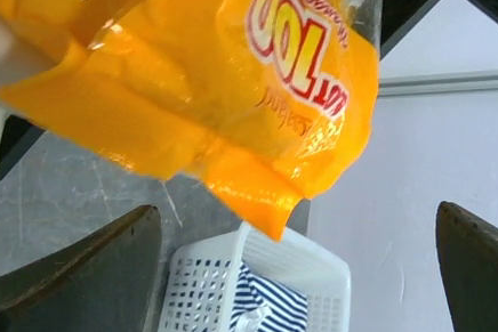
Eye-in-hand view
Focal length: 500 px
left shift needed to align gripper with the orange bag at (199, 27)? Yes.
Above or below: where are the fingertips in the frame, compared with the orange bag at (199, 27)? Below.
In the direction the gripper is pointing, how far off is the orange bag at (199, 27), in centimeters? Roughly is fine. 2 centimetres.
